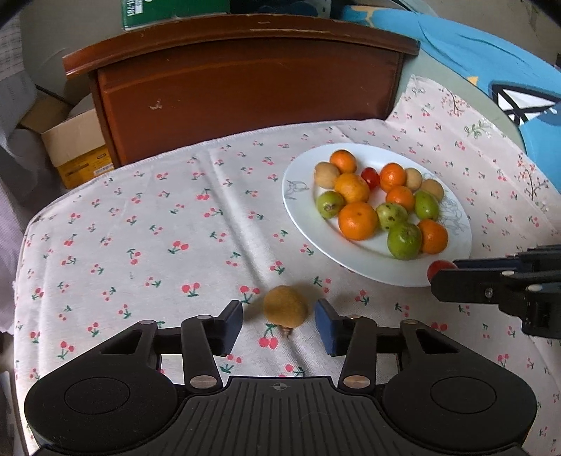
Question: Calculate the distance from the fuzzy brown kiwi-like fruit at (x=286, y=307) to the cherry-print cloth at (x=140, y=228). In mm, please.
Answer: 157

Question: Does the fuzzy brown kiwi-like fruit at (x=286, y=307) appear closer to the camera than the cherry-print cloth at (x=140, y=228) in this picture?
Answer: yes

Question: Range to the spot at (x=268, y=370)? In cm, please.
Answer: 14.8

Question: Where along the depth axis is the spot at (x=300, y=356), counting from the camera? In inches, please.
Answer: 6.1

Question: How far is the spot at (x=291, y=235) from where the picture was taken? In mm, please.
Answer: 221

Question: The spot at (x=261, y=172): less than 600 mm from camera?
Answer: yes

